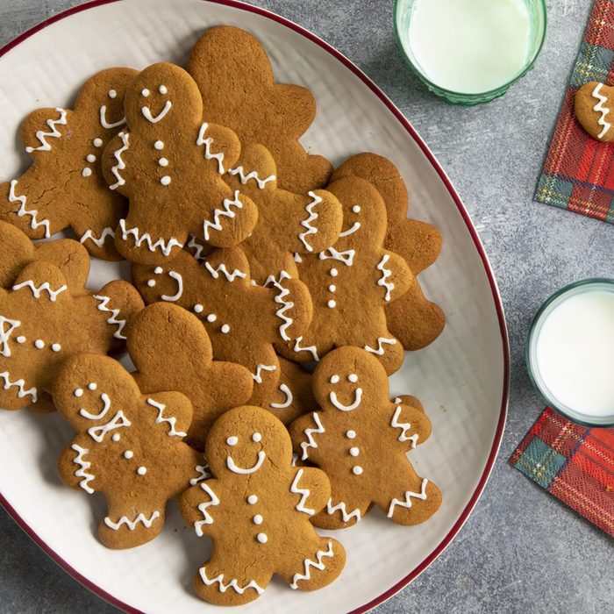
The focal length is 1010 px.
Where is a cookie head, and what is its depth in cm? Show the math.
Location: (246, 444)
Edges: (205, 451), (289, 437)
Apparent span = √((289 − 205)² + (451 − 437)²) = 85 px
Actual span ≈ 4.5 cm
Depth = focal length × actual span / apparent span = 1010 × 4.5 / 85 = 53.5 cm
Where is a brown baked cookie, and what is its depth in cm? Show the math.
Location: (258, 513)
Edges: (240, 408), (261, 594)
Apparent span = √((261 − 240)² + (594 − 408)²) = 187 px
Actual span ≈ 10.1 cm
Depth = focal length × actual span / apparent span = 1010 × 10.1 / 187 = 54.6 cm
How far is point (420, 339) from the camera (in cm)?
56.5
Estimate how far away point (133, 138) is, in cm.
53.9
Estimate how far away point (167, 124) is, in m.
0.54
